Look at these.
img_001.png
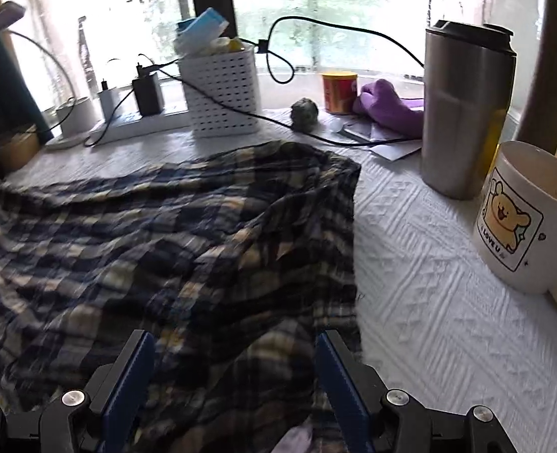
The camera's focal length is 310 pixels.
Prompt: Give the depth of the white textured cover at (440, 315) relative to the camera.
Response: It's roughly 17.7 cm from the lens.

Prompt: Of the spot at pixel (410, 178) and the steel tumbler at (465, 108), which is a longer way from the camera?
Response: The spot at pixel (410, 178) sits farther back.

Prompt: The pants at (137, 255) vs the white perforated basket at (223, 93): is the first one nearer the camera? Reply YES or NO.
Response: YES

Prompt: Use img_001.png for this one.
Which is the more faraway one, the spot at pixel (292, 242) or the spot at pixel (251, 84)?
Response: The spot at pixel (251, 84) is deeper.

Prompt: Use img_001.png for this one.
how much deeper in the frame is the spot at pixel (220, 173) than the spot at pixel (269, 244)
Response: The spot at pixel (220, 173) is 8.0 cm farther back.

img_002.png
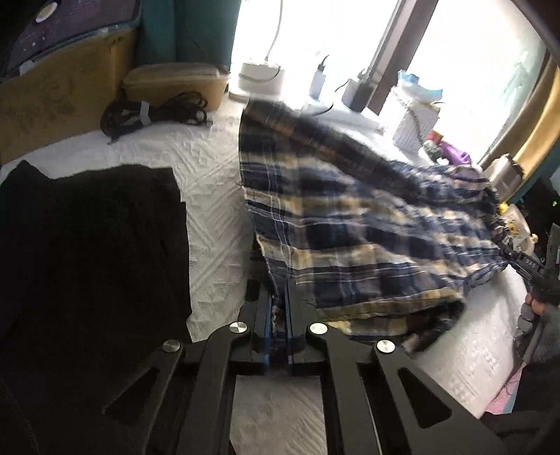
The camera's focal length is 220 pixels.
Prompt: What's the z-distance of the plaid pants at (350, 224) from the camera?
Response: Depth: 16.5 cm.

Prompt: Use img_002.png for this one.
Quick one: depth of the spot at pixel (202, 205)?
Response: Looks like 17.3 cm.

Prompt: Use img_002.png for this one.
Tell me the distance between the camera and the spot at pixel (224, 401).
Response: It's 4.6 cm away.

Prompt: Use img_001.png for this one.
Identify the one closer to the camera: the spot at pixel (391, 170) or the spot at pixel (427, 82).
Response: Closer: the spot at pixel (427, 82)

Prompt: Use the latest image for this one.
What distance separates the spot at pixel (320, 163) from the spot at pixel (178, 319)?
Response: Best guess: 17.9 cm.

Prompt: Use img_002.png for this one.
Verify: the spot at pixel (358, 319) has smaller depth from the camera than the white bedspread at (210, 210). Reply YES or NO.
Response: YES

